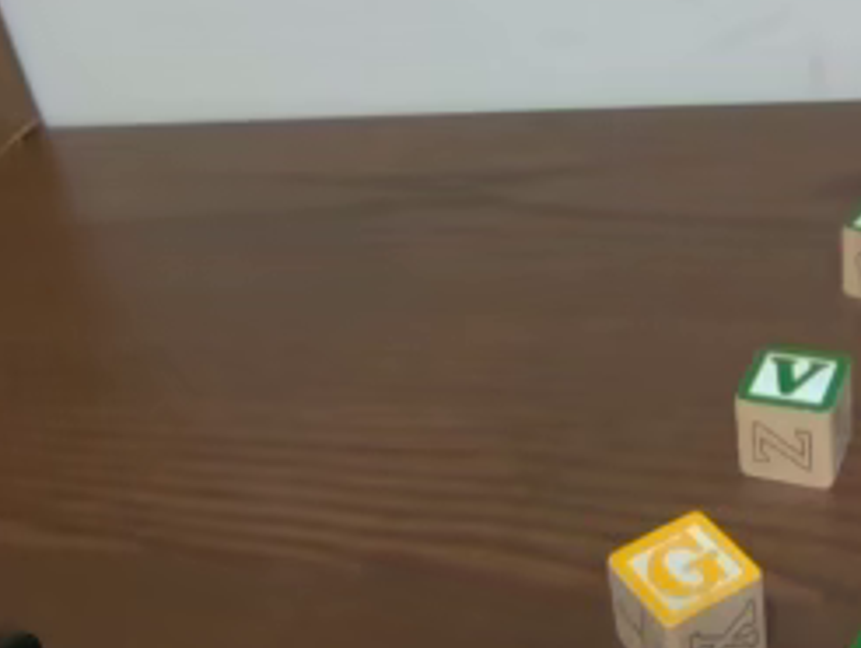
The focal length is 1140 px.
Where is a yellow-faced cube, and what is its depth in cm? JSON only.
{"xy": [680, 572], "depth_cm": 29.0}
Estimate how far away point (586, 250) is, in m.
0.50
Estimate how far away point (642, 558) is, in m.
0.30
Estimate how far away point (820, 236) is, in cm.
48.6
